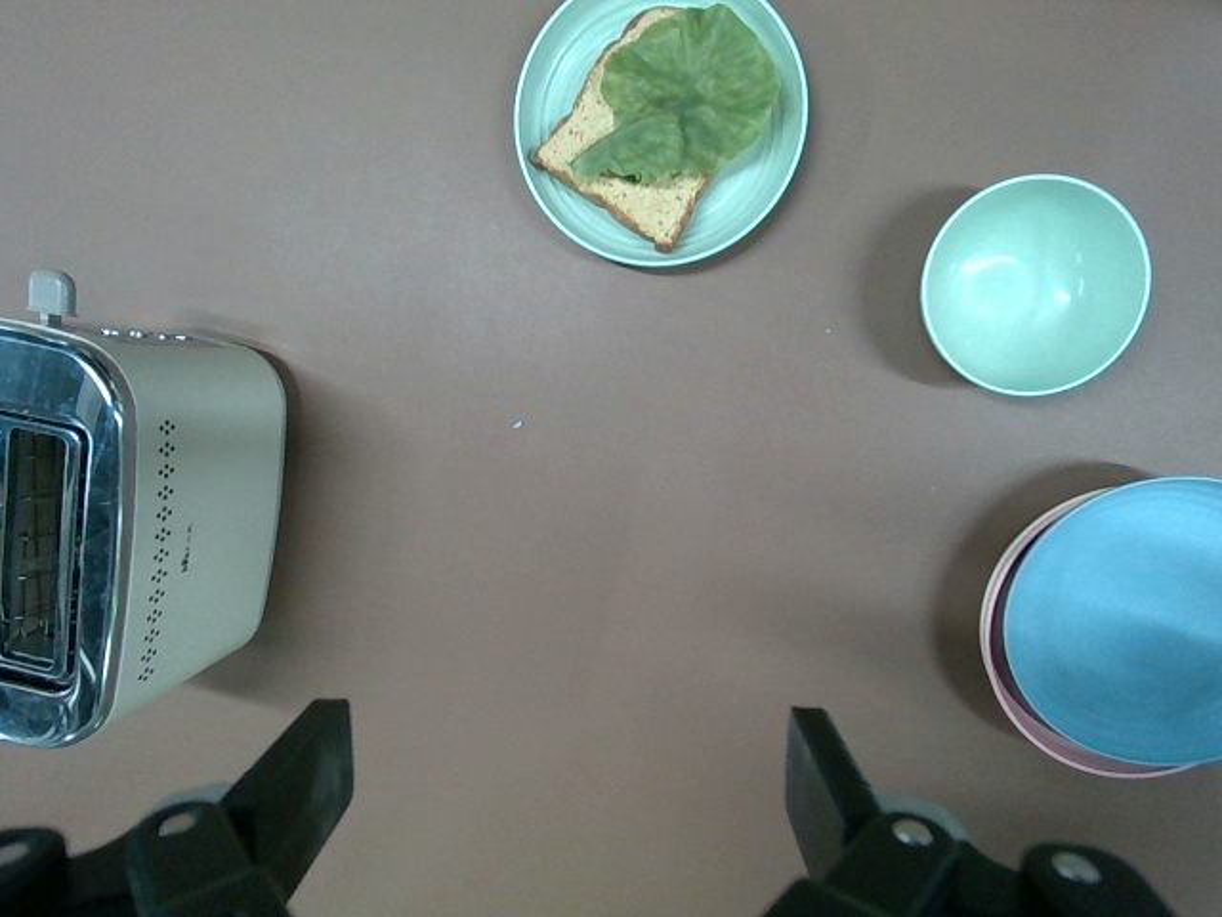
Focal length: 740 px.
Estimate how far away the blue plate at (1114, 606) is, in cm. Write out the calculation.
Physical span: about 18.0 cm
Edge pixels: (1113, 491), (1113, 755)
Apparent span = 755 - 491 = 264 px
Distance = focal length * physical span / apparent span = 740 * 18.0 / 264 = 50.5 cm
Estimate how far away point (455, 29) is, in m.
0.529
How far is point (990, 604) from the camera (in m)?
0.508
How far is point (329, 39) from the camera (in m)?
0.541
